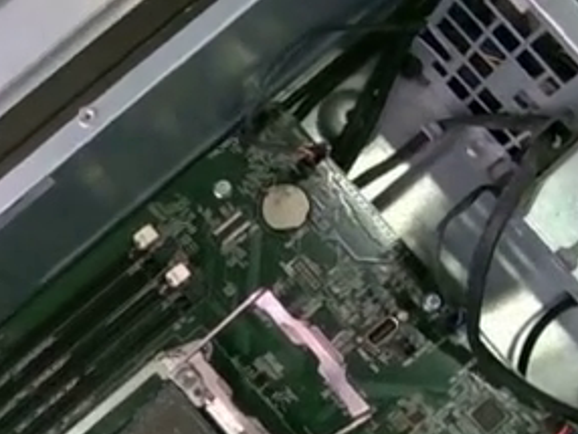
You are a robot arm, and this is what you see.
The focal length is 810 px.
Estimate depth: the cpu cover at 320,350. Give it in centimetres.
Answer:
Looks like 33.9 cm.
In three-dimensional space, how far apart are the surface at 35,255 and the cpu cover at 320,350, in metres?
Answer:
roughly 0.125 m
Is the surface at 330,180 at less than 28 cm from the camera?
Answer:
nope
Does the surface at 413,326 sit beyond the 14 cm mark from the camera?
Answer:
yep
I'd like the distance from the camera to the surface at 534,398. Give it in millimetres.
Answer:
That's 344 mm.
